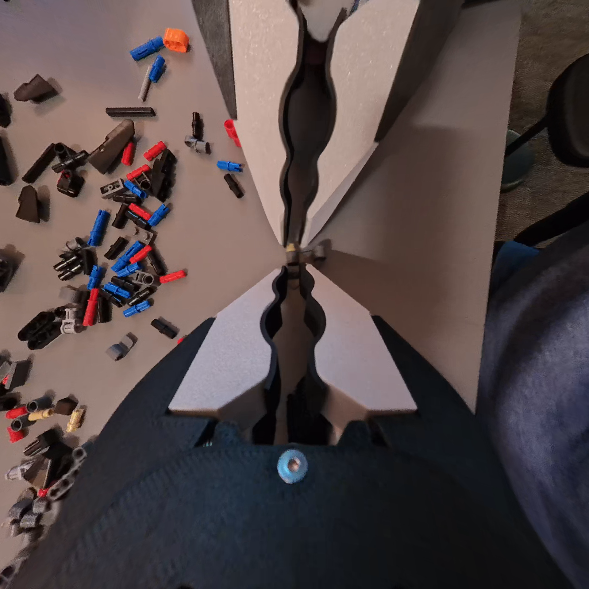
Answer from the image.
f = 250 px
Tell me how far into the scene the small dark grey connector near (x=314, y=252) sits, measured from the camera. Around 150 mm.
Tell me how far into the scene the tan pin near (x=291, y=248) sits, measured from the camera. Around 151 mm.
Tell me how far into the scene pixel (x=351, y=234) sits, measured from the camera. Around 156 mm.
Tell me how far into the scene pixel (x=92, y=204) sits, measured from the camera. Around 163 mm.
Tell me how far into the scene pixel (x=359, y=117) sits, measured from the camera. Around 100 mm.
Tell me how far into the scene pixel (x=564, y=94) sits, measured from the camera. Around 151 mm.
